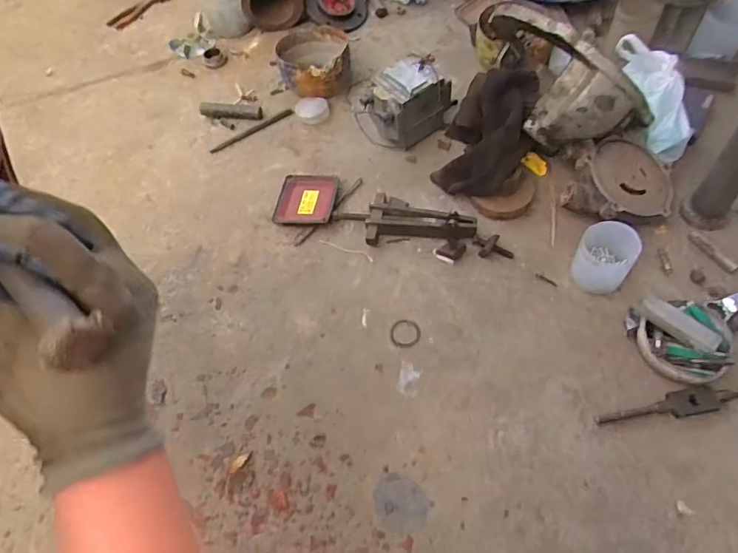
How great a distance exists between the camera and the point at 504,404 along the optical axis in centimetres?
83.9

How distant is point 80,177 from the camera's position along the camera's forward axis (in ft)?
3.792

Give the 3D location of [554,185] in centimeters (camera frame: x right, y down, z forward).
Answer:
(36.7, -17.9, 102.1)

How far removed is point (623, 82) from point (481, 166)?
0.256 m

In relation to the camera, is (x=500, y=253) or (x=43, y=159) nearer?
(x=500, y=253)

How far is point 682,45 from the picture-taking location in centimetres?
116.4

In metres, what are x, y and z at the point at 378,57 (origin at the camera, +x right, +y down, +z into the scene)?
(0.023, -0.538, 1.264)

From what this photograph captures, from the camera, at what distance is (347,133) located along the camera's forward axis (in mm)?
1160

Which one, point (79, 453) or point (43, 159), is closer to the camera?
point (79, 453)

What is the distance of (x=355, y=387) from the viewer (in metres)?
0.858

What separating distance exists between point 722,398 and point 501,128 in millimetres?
569

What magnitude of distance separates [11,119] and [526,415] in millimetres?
1389

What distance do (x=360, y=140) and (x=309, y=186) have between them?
0.177 meters

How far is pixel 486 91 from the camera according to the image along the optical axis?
0.937 meters

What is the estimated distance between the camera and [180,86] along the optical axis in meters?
1.259

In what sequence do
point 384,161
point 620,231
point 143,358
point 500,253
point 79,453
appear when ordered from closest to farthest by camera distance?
point 79,453
point 143,358
point 620,231
point 500,253
point 384,161

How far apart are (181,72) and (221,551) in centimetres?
109.8

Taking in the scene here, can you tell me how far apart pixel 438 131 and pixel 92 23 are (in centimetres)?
108.5

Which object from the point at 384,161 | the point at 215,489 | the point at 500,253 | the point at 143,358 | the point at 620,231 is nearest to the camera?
the point at 143,358

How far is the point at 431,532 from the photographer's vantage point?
2.424 feet

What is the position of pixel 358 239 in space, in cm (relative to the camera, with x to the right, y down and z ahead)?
(-2.1, -7.2, 100.0)

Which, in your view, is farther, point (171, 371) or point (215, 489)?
point (171, 371)

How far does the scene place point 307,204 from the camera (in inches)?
41.10
